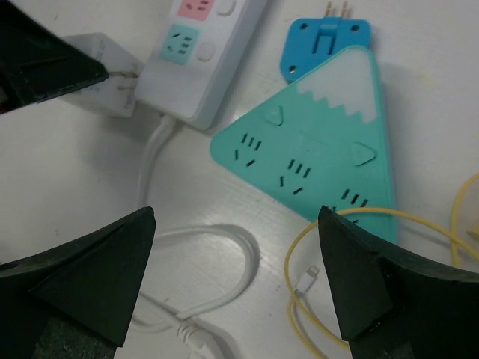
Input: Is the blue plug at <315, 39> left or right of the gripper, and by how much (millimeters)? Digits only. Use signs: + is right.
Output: +59
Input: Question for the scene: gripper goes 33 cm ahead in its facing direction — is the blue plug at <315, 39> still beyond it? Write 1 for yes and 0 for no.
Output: 0
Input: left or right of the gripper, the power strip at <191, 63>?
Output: left
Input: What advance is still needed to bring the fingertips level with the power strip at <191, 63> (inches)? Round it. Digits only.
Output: 6
